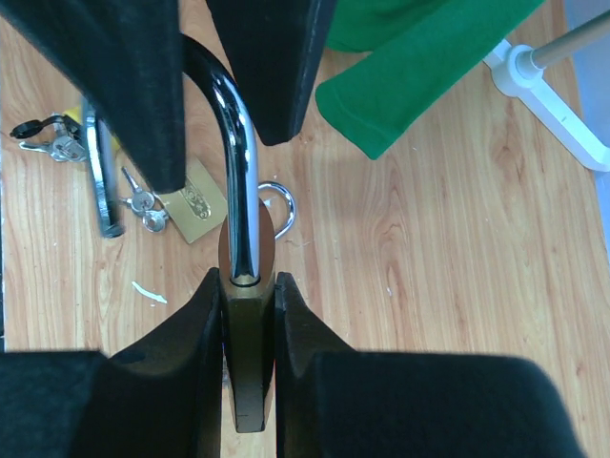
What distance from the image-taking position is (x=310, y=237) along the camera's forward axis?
1.345 ft

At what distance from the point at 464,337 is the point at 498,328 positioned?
51 millimetres

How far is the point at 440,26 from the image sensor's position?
0.703 ft

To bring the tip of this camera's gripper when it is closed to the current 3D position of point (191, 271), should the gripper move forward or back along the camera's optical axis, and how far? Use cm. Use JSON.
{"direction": "forward", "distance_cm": 21.1}

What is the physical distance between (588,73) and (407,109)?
1.624 ft

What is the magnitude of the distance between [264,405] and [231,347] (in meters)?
0.027

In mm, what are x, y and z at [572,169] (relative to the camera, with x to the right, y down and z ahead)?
(356, -80, 576)

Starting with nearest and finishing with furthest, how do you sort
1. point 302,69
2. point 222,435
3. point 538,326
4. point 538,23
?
point 302,69 < point 222,435 < point 538,326 < point 538,23

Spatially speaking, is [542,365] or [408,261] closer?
[408,261]

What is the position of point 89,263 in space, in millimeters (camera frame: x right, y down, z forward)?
(-180, 29, 326)

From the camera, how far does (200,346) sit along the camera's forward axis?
79mm

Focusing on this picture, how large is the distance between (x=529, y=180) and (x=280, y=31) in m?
0.536

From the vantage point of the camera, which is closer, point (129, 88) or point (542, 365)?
point (129, 88)

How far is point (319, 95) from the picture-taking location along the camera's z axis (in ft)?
0.962

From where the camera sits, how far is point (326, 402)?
1.28 inches

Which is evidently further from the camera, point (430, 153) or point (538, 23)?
point (538, 23)

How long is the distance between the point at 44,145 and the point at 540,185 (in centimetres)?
56.4

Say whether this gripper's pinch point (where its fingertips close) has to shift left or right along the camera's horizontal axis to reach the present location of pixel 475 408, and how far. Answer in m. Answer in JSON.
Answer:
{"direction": "right", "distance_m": 0.031}

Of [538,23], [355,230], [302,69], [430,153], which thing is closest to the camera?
[302,69]

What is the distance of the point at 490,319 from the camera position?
488mm

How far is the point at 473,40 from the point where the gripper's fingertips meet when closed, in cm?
16.0

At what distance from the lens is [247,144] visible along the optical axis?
0.092m

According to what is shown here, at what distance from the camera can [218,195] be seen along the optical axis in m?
0.369

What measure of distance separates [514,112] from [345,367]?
0.599 metres

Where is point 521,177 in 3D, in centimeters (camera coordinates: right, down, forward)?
(27.1, -6.4, 53.7)

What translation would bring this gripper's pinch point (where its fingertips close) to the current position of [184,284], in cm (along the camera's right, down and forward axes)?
(-8.9, 3.1, 20.7)

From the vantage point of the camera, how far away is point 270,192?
0.399m
